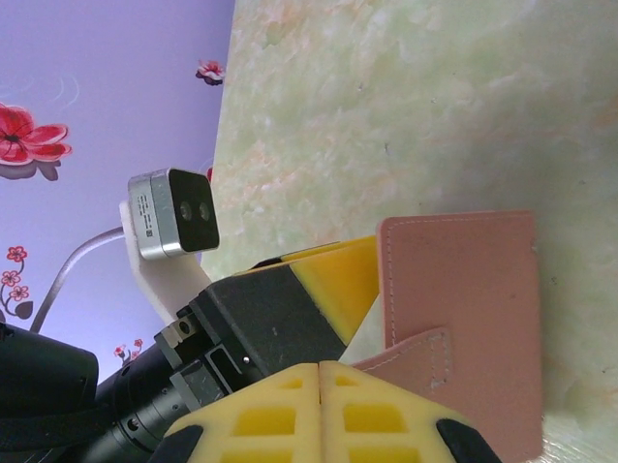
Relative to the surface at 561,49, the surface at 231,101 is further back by 30 cm.
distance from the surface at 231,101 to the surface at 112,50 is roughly 18 cm
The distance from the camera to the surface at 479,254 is 15 cm.
